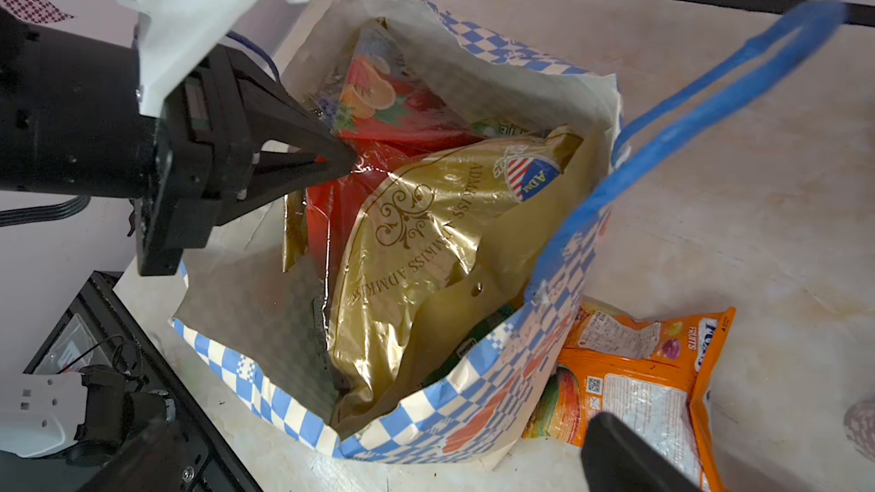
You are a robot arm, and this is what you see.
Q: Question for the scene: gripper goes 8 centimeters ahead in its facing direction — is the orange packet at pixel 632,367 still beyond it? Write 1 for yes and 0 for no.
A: 1
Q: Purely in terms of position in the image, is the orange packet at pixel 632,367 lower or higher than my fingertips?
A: Higher.
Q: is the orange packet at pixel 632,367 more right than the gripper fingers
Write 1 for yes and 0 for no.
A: 1
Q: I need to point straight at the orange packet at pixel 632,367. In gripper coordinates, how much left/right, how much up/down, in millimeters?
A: Right by 196 millimeters and down by 168 millimeters.
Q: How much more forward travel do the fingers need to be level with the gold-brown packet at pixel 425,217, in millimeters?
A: 133 millimeters.
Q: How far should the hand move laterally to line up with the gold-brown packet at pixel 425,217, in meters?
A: Right by 0.021 meters.
